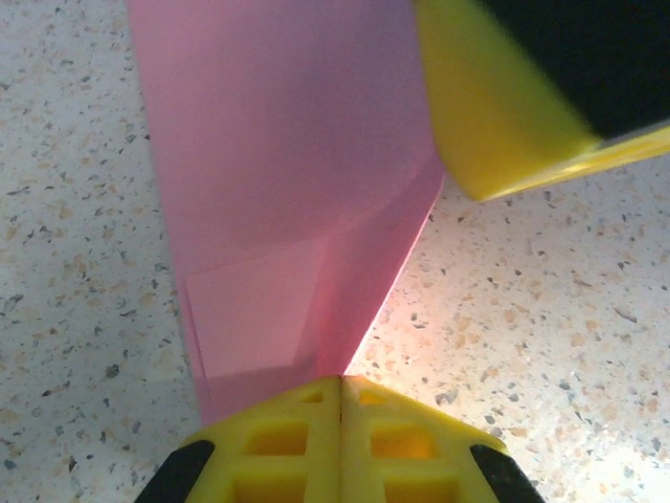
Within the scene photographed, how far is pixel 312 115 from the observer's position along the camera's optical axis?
133 mm

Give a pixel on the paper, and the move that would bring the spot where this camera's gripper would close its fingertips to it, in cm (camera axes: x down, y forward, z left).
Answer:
(283,188), offset (-5.3, 3.1, 1.7)

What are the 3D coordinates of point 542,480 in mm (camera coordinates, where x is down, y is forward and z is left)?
(57, 100, -51)

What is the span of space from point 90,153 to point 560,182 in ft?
0.49

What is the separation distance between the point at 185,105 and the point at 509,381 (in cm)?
13.1

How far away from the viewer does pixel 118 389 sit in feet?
0.35

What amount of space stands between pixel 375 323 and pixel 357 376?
0.079 feet

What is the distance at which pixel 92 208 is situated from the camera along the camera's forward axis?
124mm

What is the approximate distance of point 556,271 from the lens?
0.12 m

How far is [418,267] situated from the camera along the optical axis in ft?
0.39

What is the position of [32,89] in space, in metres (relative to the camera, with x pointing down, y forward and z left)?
(-0.056, 0.139, 0.104)

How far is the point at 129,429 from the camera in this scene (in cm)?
10.3

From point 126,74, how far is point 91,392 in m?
0.10

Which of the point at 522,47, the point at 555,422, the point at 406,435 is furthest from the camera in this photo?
the point at 555,422

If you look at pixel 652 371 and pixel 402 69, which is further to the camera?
pixel 402 69

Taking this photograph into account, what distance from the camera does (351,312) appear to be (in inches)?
4.42

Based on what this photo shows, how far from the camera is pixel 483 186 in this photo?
6.5cm

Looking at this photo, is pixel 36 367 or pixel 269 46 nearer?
pixel 36 367
